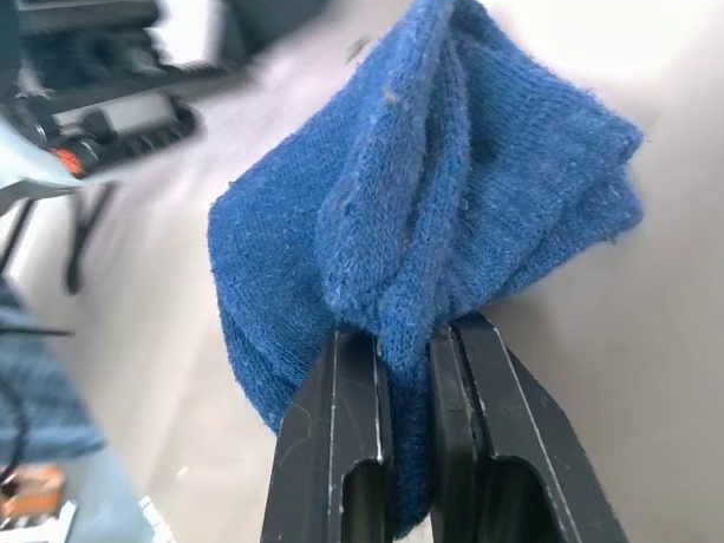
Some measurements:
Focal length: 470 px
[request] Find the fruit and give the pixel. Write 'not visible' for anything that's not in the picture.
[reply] not visible
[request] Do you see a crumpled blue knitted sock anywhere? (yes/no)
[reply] yes
